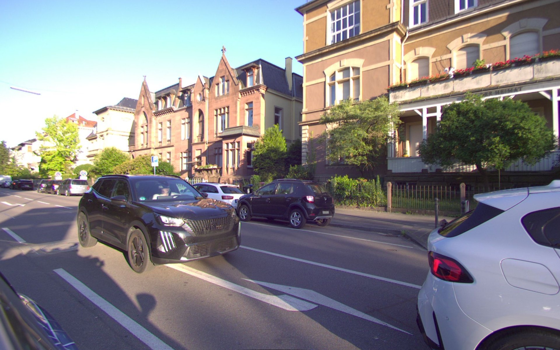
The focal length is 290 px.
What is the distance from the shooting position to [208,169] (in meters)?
28.8

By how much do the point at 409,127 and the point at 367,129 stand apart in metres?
4.33

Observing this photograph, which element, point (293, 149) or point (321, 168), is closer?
point (321, 168)

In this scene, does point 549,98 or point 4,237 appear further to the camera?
point 549,98

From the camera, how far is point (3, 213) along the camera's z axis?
12.9 metres

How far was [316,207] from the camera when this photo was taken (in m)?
9.28

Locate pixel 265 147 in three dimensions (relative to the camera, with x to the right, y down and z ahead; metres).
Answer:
(-0.79, -2.06, 23.51)

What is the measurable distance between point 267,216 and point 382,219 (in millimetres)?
4736

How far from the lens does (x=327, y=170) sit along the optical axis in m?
20.9

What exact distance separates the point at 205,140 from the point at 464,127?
25363 millimetres

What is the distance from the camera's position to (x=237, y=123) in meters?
29.2

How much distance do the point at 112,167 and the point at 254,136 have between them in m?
21.9

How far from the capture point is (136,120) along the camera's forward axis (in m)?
43.4

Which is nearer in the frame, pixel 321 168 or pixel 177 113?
pixel 321 168

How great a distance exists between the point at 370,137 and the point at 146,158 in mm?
27462

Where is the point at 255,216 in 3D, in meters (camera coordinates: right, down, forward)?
(-0.77, 1.55, 10.90)

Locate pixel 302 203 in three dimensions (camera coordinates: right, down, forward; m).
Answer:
(0.85, 0.90, 9.32)

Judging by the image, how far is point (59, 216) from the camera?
37.0ft

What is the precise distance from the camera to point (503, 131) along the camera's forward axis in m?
10.5

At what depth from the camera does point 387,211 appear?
13.3m

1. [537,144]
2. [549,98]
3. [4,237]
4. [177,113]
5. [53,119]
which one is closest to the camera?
[4,237]

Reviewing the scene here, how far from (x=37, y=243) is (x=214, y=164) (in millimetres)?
24977

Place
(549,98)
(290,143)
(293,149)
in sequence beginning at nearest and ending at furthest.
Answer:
1. (549,98)
2. (293,149)
3. (290,143)
